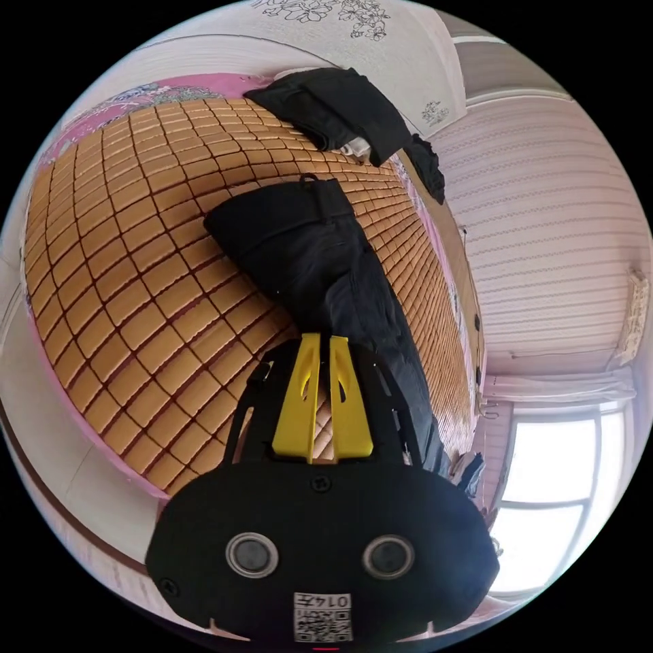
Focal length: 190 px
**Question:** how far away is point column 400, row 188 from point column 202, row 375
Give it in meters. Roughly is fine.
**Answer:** Estimated: 0.69 meters.

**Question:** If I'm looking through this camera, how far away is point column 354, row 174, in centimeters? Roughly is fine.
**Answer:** Maybe 31 centimeters.

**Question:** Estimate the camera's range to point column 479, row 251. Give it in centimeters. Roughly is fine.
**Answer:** Roughly 129 centimeters.

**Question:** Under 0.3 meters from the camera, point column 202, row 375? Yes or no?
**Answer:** Yes

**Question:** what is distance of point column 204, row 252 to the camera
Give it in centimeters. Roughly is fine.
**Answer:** It's 14 centimeters away.

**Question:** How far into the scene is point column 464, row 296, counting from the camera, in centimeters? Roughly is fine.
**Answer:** It's 96 centimeters away.

